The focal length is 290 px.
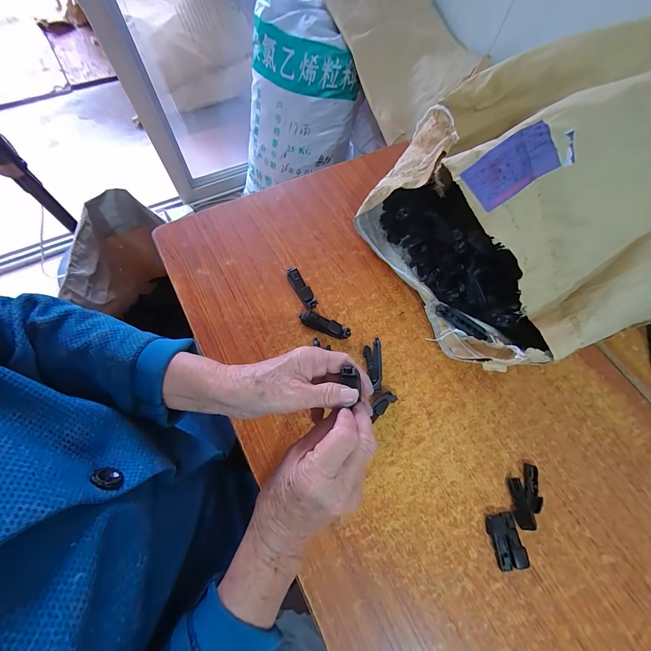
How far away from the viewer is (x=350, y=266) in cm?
45.7

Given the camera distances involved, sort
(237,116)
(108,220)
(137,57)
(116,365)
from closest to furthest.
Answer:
(116,365)
(108,220)
(137,57)
(237,116)

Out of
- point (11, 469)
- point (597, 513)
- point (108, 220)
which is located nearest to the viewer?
point (11, 469)

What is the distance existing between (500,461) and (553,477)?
64mm

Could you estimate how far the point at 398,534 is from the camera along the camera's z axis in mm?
324

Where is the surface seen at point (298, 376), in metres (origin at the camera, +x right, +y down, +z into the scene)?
(-0.025, 0.046, 0.263)

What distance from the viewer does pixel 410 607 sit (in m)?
0.299

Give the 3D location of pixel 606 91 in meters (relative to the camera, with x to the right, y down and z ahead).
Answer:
(0.280, -0.234, 0.289)

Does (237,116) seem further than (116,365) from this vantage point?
Yes

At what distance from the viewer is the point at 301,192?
501 millimetres

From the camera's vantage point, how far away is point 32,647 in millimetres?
149

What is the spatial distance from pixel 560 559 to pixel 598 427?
0.553ft

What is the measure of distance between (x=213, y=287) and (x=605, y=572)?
1.922ft

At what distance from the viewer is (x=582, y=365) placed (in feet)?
1.343

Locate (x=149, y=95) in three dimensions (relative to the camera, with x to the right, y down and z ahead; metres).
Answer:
(-0.502, -0.654, 0.826)

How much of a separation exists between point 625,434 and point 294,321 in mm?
461

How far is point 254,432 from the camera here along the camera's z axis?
35.8 cm

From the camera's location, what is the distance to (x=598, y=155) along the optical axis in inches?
11.55

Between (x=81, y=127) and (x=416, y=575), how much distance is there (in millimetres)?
1965

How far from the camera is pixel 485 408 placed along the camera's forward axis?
38.3cm

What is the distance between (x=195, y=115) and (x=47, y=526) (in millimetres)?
1655

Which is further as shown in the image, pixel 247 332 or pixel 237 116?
pixel 237 116

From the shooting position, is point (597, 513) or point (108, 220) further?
point (108, 220)
